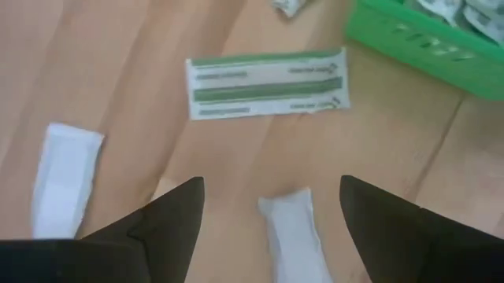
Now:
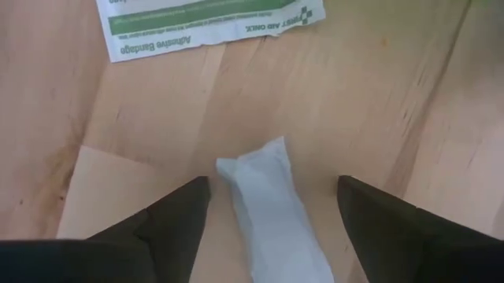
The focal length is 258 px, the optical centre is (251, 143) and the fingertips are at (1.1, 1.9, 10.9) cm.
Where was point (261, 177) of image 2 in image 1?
[291, 217]
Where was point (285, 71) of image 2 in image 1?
[315, 138]
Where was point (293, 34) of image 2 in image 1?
[324, 113]
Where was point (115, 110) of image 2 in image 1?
[189, 153]
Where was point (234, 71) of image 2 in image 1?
[278, 134]
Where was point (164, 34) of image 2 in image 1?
[231, 104]
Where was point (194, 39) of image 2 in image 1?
[252, 110]
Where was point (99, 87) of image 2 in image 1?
[180, 136]
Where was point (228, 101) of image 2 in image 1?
[271, 154]
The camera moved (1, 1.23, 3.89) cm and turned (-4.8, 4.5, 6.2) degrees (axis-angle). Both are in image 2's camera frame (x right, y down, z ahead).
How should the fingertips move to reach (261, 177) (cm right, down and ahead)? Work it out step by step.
Same point in image 1: (291, 217)
Lens distortion: small, but the point shifts too little to triangulate reliably
Depth ≈ 10.9 cm
Right of the camera = (x − centre x) × depth ÷ focal length = (261 − 251) × 10.9 ÷ 258 = 0.4 cm
Down from the camera = (y − centre y) × depth ÷ focal length = (177 − 143) × 10.9 ÷ 258 = 1.4 cm
From the fingertips = (right, down, depth) − fingertips = (0.4, 1.4, 10.9) − (1.1, 1.9, 10.9) = (-0.7, -0.5, 0.0) cm
Would the fingertips close on that exact spot? yes
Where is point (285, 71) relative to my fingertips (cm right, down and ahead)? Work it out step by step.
Same point in image 1: (315, 138)
Lens distortion: small
With the camera's turn undone = (315, 138) rotated by (4.8, -4.5, -6.2) degrees = (292, 111)
Parallax in y = 111 − 71 = 40 px
Pixels from centre = 111 − 143 = -32 px
Depth = (focal length × move down − pixels from centre × move ahead) ÷ parallax = (258 × 1.23 − (-32) × 3.89) ÷ 40 = (317.34 − (-124.48)) ÷ 40 = 441.82 ÷ 40 = 11.0 cm
Right of the camera = (x − centre x) × depth ÷ focal length = (285 − 251) × 11.0 ÷ 258 = 1.4 cm
Down from the camera = (y − centre y) × depth ÷ focal length = (71 − 143) × 11.0 ÷ 258 = -3.1 cm
From the fingertips = (right, down, depth) − fingertips = (1.4, -3.1, 11.0) − (1.1, 1.9, 10.9) = (0.3, -5.0, 0.1) cm
Would the fingertips close on that exact spot? no
